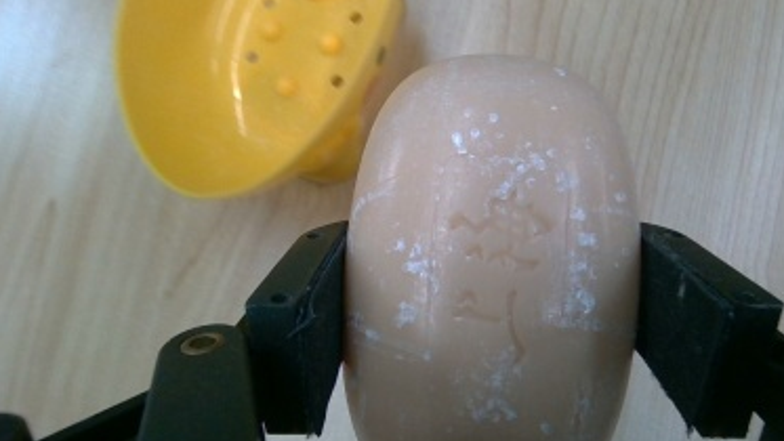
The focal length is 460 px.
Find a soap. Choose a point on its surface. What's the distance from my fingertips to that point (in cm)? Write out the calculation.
Where the fingertips would meet: at (482, 256), depth ≈ 11.2 cm
Soap: at (490, 267), depth ≈ 7.3 cm
Ahead = object depth - fingertip depth = 7.3 - 11.2 = -3.9 cm
Right of the fingertips ≈ -0.2 cm
Down from the fingertips ≈ 0.1 cm
Total distance = √(ahead² + right² + down²) = √((-3.9)² + (-0.2)² + 0.1²) = 3.9 cm
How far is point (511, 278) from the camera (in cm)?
7.3
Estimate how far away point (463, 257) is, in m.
0.073
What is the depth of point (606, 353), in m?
0.077
